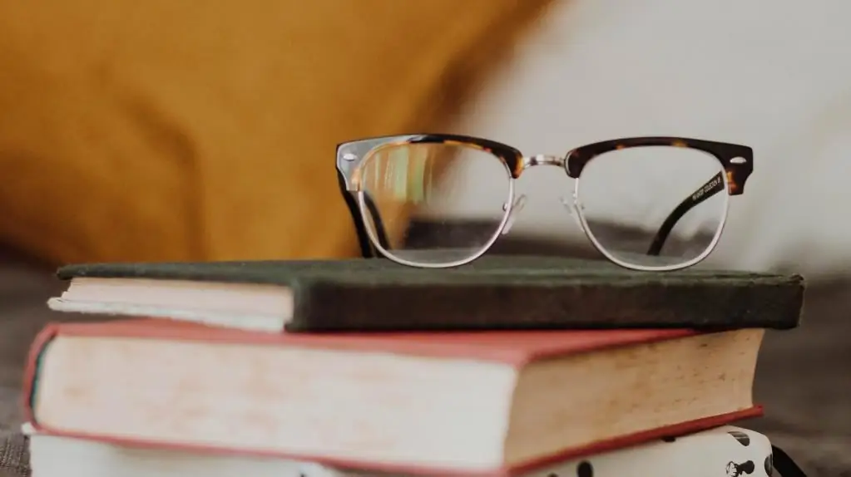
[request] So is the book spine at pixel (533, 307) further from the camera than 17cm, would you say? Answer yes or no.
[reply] Yes.
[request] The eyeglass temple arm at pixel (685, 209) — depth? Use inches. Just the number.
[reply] 20.1
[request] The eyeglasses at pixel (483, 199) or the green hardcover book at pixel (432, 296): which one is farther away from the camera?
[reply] eyeglasses
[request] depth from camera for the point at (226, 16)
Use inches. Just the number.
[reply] 21.6
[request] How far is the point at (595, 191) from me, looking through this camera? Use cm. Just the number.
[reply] 51.6
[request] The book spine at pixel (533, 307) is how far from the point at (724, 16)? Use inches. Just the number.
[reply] 8.4
